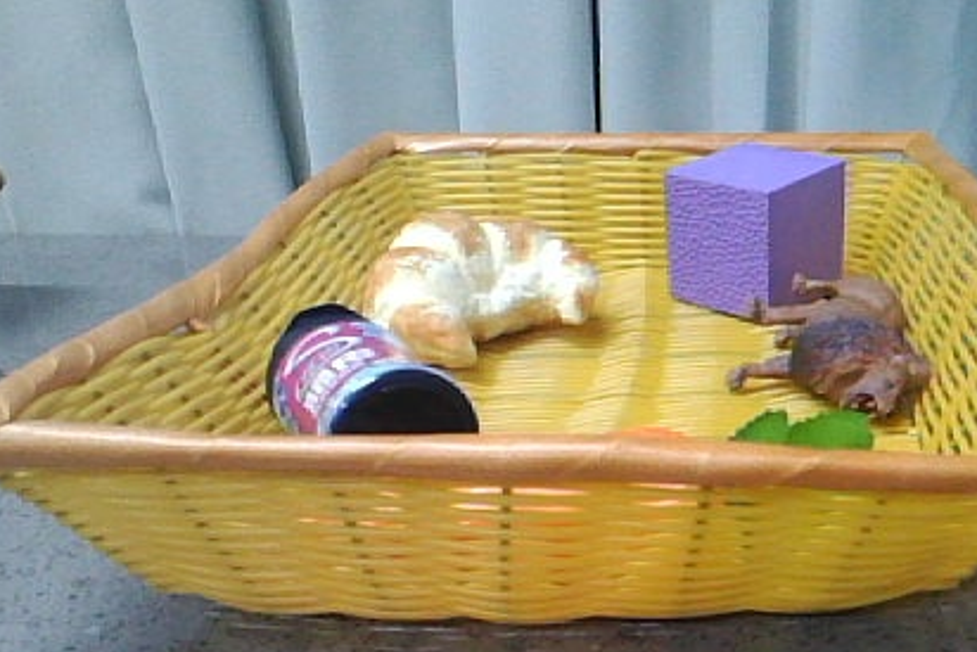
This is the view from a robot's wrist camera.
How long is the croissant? Estimated 9.6 centimetres.
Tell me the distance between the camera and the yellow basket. Somewhere near 26.6 centimetres.
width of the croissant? Approximately 5.4 centimetres.
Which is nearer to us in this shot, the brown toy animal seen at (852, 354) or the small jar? Looks like the small jar.
